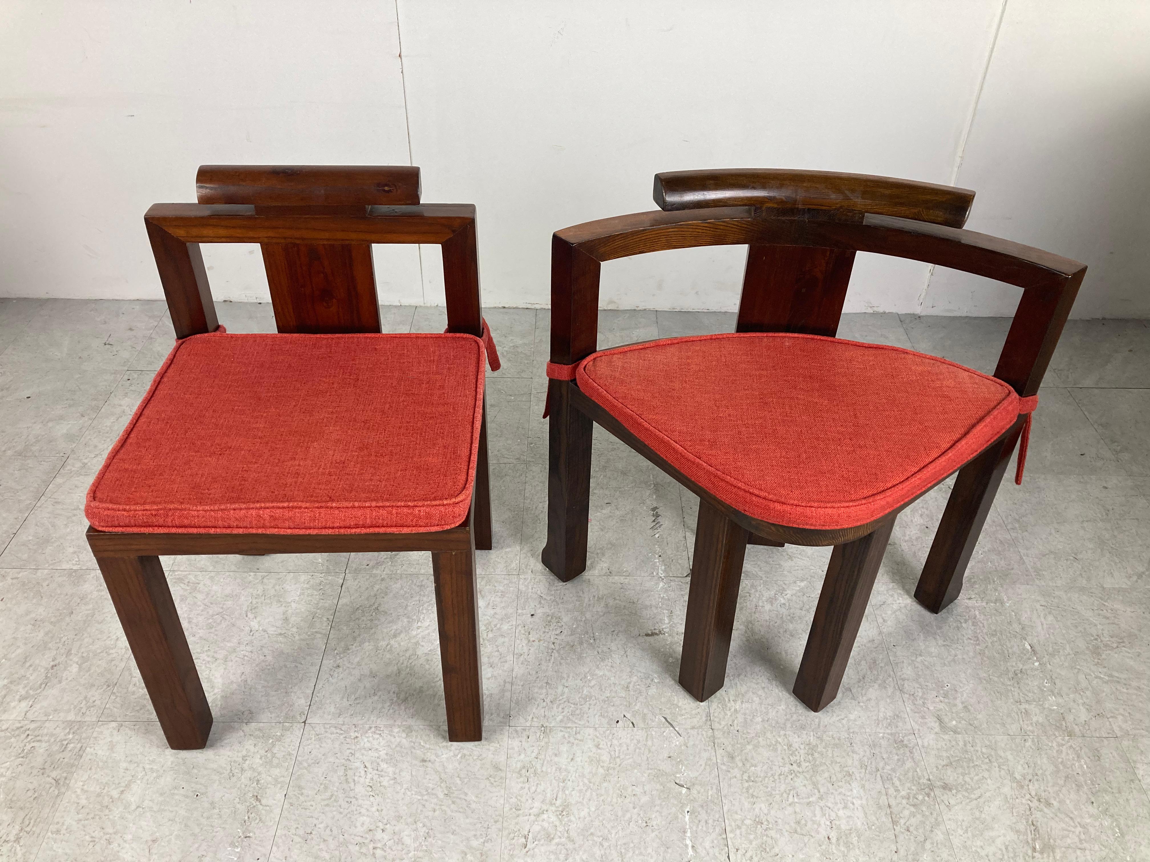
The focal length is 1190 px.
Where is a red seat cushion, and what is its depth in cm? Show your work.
Location: (801, 420)
Edge pixels: (580, 385), (997, 437)
Size in the image = √((997 − 580)² + (437 − 385)²) = 420 px
True size ≈ 47.3 cm
Depth = focal length × true size / size in the image = 1190 × 47.3 / 420 = 134.0 cm
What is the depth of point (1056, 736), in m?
1.457
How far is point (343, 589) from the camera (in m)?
1.642
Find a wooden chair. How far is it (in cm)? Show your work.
Location: (301, 418)
Edge pixels: (200, 745), (356, 170)
Size in the image = √((356 − 200)² + (745 − 170)²) = 596 px
True size ≈ 66.5 cm
Depth = focal length × true size / size in the image = 1190 × 66.5 / 596 = 132.8 cm
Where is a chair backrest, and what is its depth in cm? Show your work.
Location: (813, 252)
Edge pixels: (556, 238), (1085, 270)
Size in the image = √((1085 − 556)² + (270 − 238)²) = 530 px
True size ≈ 63.5 cm
Depth = focal length × true size / size in the image = 1190 × 63.5 / 530 = 142.6 cm
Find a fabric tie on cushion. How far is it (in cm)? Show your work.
Location: (1025, 443)
Edge pixels: (1018, 484), (1029, 396)
Size in the image = √((1029 − 1018)² + (484 − 396)²) = 89 px
True size ≈ 10.7 cm
Depth = focal length × true size / size in the image = 1190 × 10.7 / 89 = 143.1 cm
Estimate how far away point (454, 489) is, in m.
1.218
